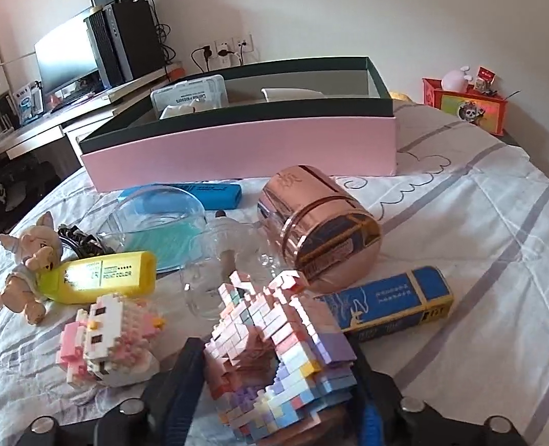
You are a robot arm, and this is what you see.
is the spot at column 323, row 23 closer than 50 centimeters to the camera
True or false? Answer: false
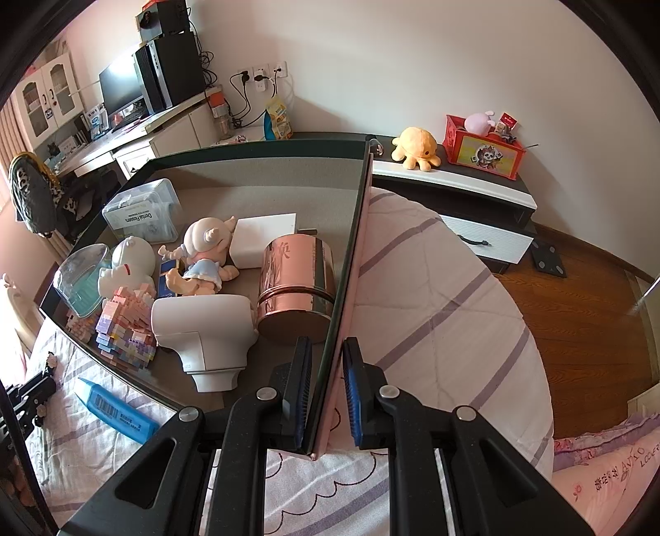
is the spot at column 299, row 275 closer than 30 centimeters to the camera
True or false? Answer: true
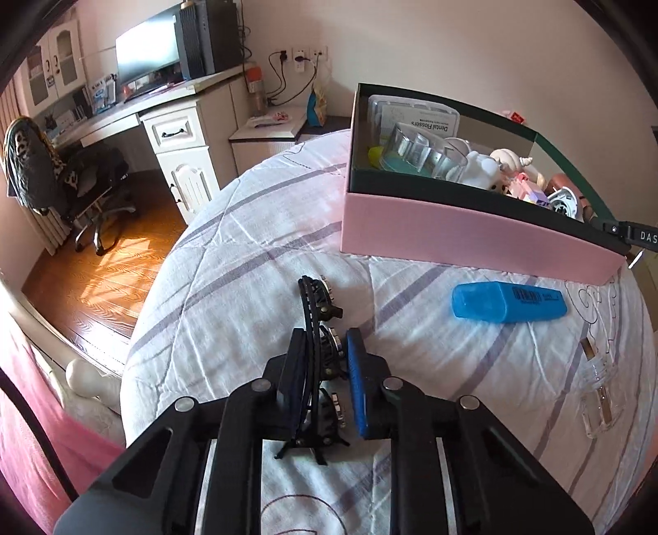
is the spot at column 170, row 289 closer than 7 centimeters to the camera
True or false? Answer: false
